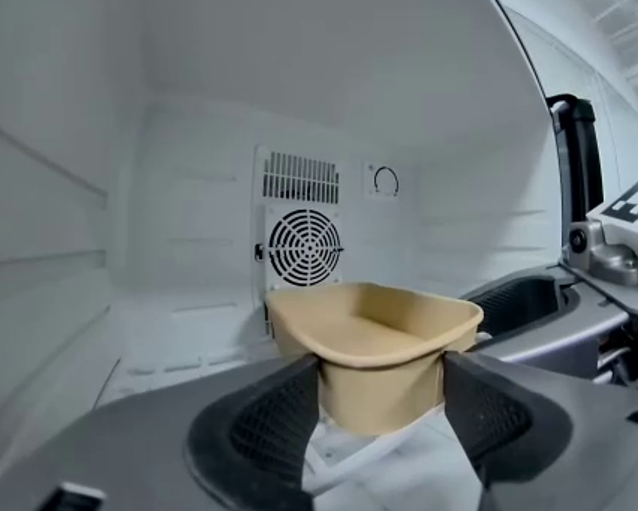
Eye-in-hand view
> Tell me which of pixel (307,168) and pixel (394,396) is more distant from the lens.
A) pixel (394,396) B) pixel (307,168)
B) pixel (307,168)
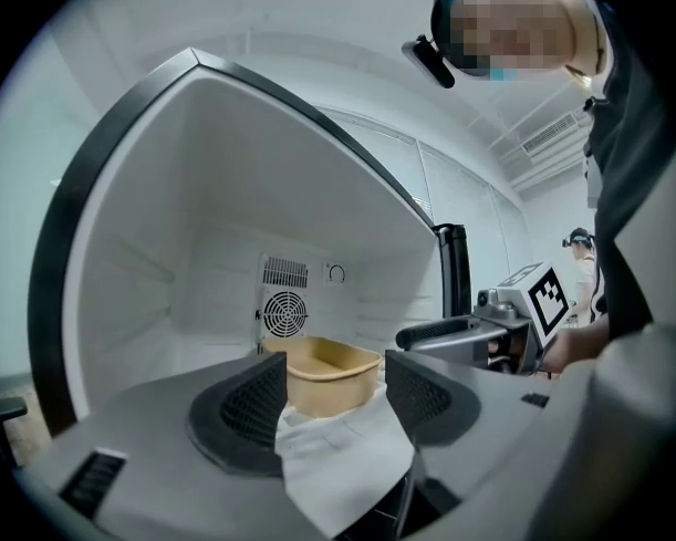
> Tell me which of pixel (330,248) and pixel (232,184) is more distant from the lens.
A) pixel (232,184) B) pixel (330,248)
B) pixel (330,248)
